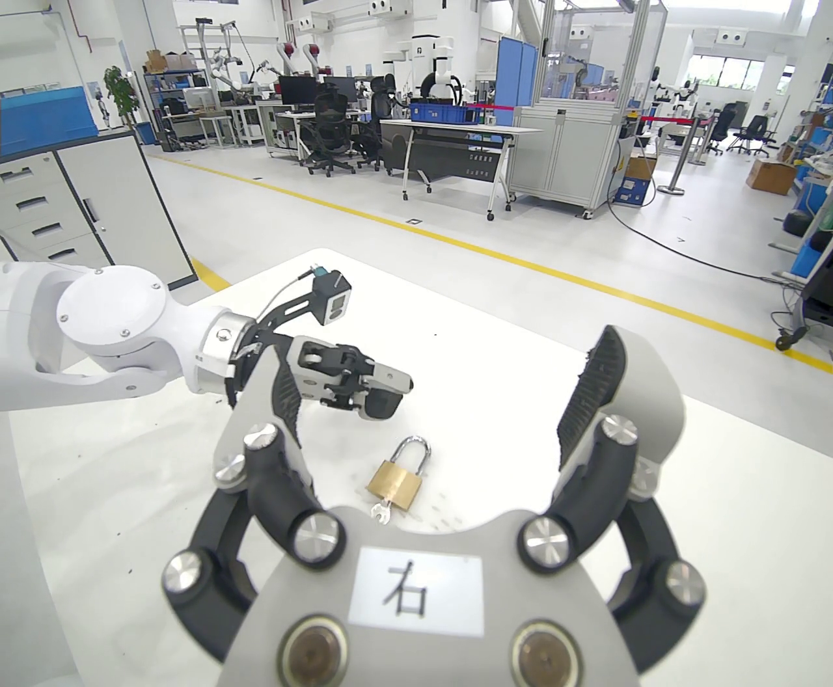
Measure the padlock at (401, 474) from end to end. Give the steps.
True size ≈ 7.7 cm
Edges: (385, 500), (424, 440)
Size in pixels = √((424 - 385)² + (500 - 440)²) = 72 px
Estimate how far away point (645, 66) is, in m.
2.467
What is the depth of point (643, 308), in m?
1.831
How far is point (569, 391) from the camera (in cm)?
40.1
